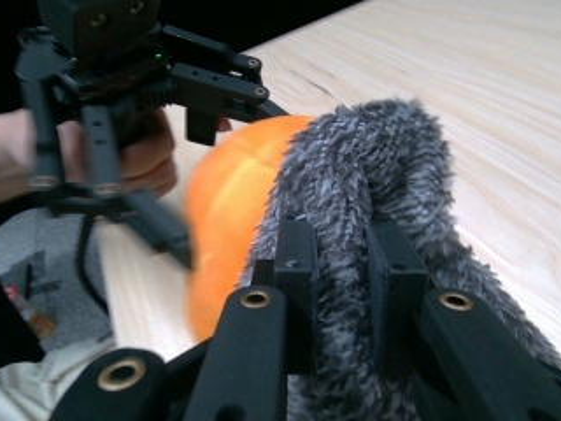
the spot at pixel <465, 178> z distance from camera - 0.275 meters.
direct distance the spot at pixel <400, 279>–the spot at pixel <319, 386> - 0.029 meters.
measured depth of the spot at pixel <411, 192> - 0.093 meters.
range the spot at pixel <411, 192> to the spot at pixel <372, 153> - 0.014 meters.
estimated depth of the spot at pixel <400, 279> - 0.070 meters.
